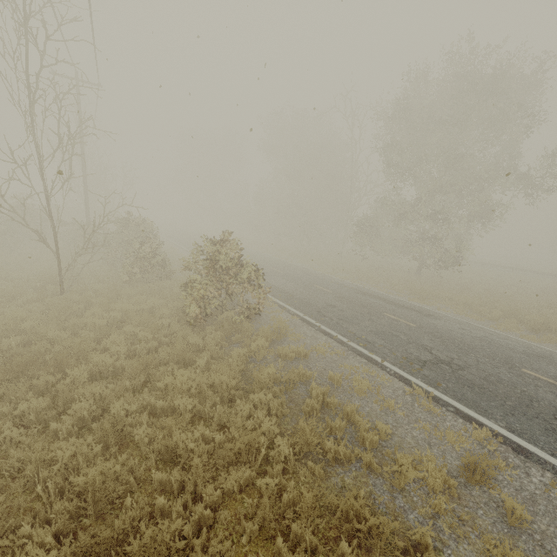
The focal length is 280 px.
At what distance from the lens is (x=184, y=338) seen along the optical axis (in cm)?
848

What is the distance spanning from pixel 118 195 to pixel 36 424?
3242 cm

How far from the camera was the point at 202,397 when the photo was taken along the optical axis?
6137 mm

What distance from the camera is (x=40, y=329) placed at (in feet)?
27.1

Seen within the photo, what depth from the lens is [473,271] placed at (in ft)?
94.7

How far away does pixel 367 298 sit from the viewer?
586 inches

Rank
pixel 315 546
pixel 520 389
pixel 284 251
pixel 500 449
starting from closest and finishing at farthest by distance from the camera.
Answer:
pixel 315 546, pixel 500 449, pixel 520 389, pixel 284 251

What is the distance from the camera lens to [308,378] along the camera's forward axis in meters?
7.27

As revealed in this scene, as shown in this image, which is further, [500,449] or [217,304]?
[217,304]

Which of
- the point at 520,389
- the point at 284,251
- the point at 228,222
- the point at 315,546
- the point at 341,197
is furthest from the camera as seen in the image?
the point at 228,222

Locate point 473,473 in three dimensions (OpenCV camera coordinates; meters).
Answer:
(3.45, 3.45, 4.94)

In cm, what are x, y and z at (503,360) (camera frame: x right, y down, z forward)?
(717, 262, 888)

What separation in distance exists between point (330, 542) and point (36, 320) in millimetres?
10195

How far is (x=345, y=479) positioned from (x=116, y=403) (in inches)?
170

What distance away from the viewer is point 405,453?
5.21 m

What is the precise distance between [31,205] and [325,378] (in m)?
25.0

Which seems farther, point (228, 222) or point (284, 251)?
point (228, 222)

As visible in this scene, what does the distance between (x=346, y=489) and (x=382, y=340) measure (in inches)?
231

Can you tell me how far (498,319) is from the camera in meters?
13.9

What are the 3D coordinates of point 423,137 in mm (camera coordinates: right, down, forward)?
(10626, -10307, 20422)

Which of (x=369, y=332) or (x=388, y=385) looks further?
(x=369, y=332)

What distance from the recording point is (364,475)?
15.5 ft
